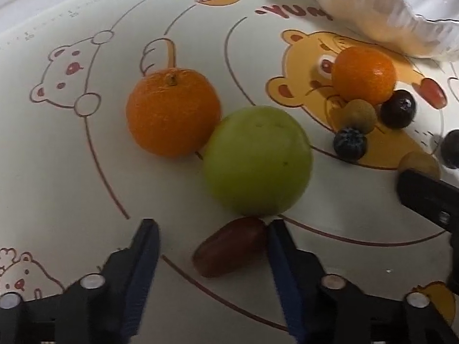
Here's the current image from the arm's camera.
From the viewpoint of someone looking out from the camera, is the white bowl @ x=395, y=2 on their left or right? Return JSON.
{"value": "right"}
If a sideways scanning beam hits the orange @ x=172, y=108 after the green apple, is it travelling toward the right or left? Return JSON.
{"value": "left"}
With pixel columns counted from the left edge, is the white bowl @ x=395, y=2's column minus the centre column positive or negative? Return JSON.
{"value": "positive"}
